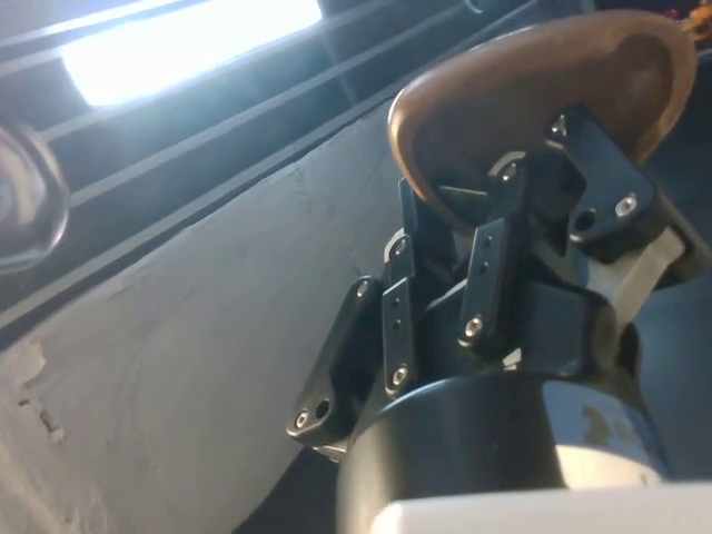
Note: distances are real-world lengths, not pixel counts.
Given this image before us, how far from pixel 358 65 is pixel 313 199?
0.724m

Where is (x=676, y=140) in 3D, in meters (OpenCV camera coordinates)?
(1.455, -0.631, 3.122)

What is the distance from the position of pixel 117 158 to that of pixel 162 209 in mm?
181

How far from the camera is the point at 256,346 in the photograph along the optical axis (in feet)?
6.594

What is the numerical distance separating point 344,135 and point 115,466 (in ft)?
4.620

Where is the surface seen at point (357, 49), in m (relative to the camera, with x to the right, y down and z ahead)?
(-0.004, -0.921, 2.729)

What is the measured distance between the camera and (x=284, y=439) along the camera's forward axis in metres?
2.022

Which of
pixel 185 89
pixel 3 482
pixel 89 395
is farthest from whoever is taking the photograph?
pixel 185 89

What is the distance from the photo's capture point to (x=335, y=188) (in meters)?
2.406

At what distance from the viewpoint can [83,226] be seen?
1750 millimetres

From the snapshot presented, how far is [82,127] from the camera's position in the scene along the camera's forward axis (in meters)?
1.791

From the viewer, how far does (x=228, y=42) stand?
7.202 ft

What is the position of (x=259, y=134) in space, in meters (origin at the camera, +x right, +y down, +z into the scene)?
(-0.328, -0.481, 2.251)

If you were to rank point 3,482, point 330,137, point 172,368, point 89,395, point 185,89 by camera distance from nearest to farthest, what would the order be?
point 3,482
point 89,395
point 172,368
point 185,89
point 330,137

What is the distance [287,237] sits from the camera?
2186mm

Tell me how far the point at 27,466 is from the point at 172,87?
1.123 meters

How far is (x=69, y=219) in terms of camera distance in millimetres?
1729

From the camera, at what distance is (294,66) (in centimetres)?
244.1

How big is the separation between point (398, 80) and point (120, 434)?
187.9 centimetres

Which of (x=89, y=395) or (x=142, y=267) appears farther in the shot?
(x=142, y=267)

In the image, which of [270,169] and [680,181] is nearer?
[270,169]

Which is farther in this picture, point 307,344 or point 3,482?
point 307,344

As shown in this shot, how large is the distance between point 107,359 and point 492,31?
269.6cm
